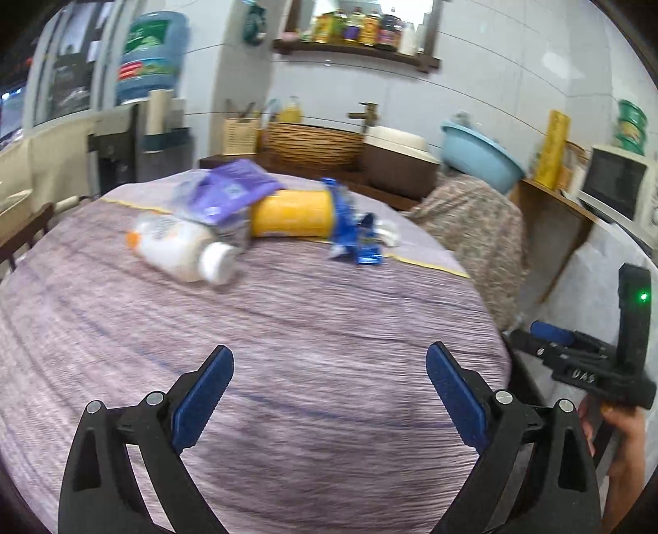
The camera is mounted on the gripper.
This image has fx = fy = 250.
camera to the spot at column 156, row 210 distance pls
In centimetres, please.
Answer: 35.4 cm
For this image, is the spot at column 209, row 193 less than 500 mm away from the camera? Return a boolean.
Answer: True
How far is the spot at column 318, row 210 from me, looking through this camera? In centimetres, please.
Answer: 31.8 cm
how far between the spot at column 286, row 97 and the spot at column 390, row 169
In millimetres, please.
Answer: 743 mm
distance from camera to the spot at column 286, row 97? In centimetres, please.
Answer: 95.8 cm
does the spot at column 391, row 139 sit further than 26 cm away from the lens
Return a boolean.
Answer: True
